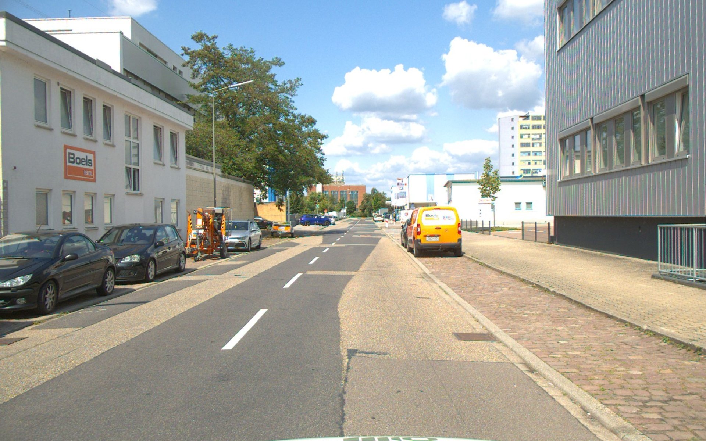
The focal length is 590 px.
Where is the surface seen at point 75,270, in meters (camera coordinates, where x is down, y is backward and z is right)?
(0.95, -11.04, -5.26)

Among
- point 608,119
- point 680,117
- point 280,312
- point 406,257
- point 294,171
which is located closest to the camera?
point 280,312

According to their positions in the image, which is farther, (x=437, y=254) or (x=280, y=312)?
(x=437, y=254)

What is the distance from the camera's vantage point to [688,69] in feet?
45.0

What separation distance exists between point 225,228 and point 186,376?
1897 centimetres

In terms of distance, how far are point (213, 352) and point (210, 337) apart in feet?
2.66

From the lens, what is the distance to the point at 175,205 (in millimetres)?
28280

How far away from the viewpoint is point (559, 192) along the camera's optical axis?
2338 centimetres

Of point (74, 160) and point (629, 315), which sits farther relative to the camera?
point (74, 160)

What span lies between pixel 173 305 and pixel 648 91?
12.9m

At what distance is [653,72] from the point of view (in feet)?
50.3

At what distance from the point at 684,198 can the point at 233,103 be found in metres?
36.2

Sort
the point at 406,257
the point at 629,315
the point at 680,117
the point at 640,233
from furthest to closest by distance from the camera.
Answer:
1. the point at 406,257
2. the point at 640,233
3. the point at 680,117
4. the point at 629,315

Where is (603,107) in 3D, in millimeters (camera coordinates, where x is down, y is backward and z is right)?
(-3296, -18657, 7692)

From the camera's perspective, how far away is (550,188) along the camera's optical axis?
24447 millimetres

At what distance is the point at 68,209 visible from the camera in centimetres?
1859

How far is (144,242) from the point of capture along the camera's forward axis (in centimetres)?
1769

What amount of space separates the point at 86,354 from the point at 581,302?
7873 mm

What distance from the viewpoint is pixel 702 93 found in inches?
514

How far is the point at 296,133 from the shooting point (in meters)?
46.7

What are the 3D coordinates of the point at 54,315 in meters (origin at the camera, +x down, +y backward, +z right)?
(1.64, -10.29, -5.28)

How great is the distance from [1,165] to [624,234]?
1747cm
